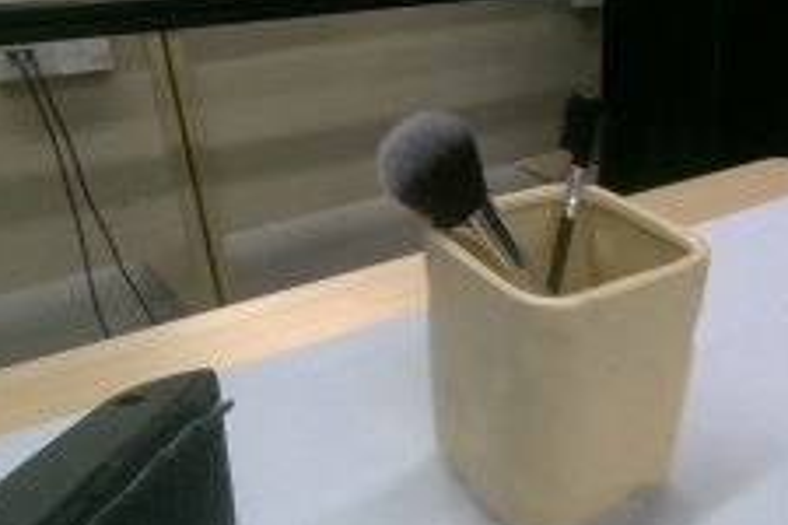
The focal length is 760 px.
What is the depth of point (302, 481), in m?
0.316
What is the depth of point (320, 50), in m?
1.411
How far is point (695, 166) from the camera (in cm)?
153.3
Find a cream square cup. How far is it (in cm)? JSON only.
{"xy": [565, 379], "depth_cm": 24.2}
